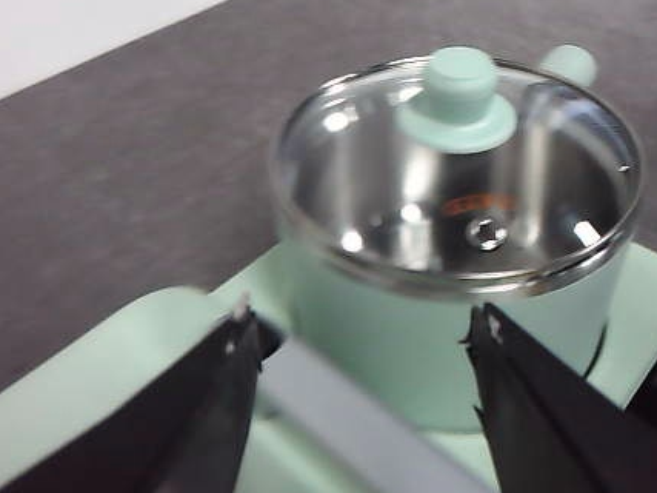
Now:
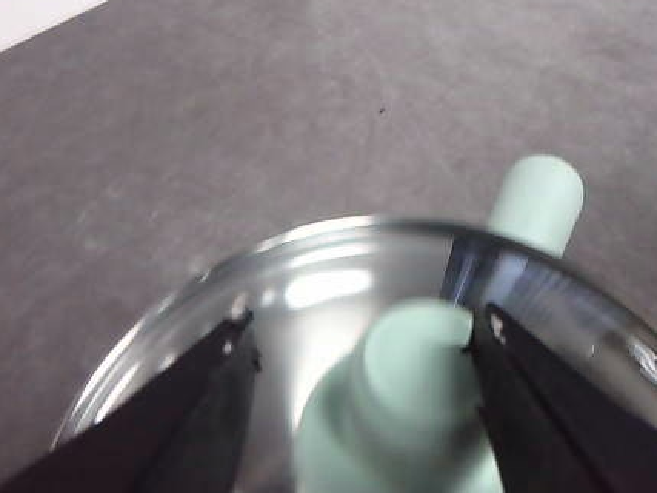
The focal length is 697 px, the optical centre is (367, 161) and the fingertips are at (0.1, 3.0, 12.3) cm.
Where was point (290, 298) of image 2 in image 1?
[392, 96]
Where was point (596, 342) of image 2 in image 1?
[569, 118]
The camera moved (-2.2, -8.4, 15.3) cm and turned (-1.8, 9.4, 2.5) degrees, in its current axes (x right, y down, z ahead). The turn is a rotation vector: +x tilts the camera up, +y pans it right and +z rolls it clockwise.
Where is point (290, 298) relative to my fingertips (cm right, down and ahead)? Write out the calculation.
Same point in image 1: (392, 96)
Lens distortion: small
Without the rotation = (392, 96) rotated by (1.8, -9.4, -2.5) degrees = (274, 75)
Parallax in y = 75 - 298 = -223 px
Pixels from centre = 75 - 161 = -86 px
Depth = (focal length · move down - pixels from centre · move ahead) / parallax = (697 · (-8.4) - (-86) · 15.3) / (-223) = (-5854.8 - (-1315.8)) / (-223) = -4539 / (-223) = 20.4 cm
Right of the camera = (x - centre x) · depth / focal length = (290 - 367) · 20.4 / 697 = -2.3 cm
Down from the camera = (y - centre y) · depth / focal length = (298 - 161) · 20.4 / 697 = 4.0 cm
Offset = (right, down, depth) - fingertips = (-2.3, 4.0, 20.4) - (0.1, 3.0, 12.3) = (-2.4, 1.0, 8.1) cm
Would closing now pinch that exact spot? no
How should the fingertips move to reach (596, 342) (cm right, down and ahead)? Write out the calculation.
Same point in image 1: (569, 118)
Lens distortion: small
Without the rotation = (569, 118) rotated by (1.8, -9.4, -2.5) degrees = (448, 92)
Parallax in y = 92 - 342 = -250 px
Pixels from centre = 92 - 161 = -69 px
Depth = (focal length · move down - pixels from centre · move ahead) / parallax = (697 · (-8.4) - (-69) · 15.3) / (-250) = (-5854.8 - (-1055.7)) / (-250) = -4799.1 / (-250) = 19.2 cm
Right of the camera = (x - centre x) · depth / focal length = (596 - 367) · 19.2 / 697 = 6.3 cm
Down from the camera = (y - centre y) · depth / focal length = (342 - 161) · 19.2 / 697 = 5.0 cm
Offset = (right, down, depth) - fingertips = (6.3, 5.0, 19.2) - (0.1, 3.0, 12.3) = (6.2, 2.0, 6.9) cm
Would closing now pinch that exact spot? no
